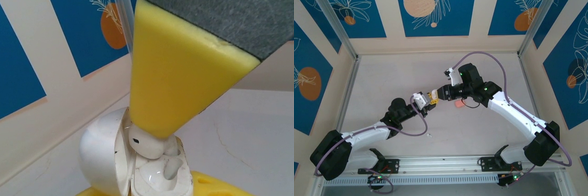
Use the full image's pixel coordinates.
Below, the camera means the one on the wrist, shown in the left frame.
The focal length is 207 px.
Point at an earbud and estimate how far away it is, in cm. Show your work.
Position in the image: (147, 142)
Endpoints: (128, 138), (167, 148)
Span in pixels = √((167 − 128)² + (148 − 138)²) = 40 px
Real span ≈ 1.5 cm
Distance from the camera = focal length × real span ÷ span in pixels = 207 × 1.5 ÷ 40 = 7.8 cm
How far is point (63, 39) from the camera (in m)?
0.593
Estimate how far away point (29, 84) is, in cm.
52.7
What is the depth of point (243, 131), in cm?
46.3
